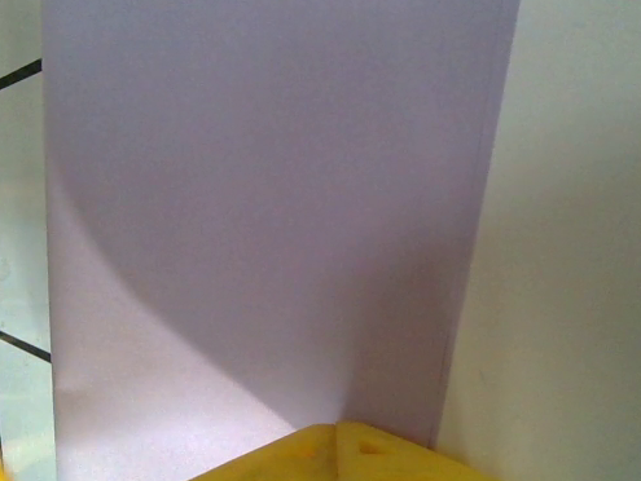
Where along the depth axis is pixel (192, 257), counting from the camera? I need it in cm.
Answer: 11.8
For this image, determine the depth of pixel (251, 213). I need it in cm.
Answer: 10.3
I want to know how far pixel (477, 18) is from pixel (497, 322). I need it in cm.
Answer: 4.2
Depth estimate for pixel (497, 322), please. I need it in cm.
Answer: 7.2
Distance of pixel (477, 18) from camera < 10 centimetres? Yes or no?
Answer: yes
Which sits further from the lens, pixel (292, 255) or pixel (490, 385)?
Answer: pixel (292, 255)
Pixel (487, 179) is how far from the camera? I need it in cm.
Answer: 7.2
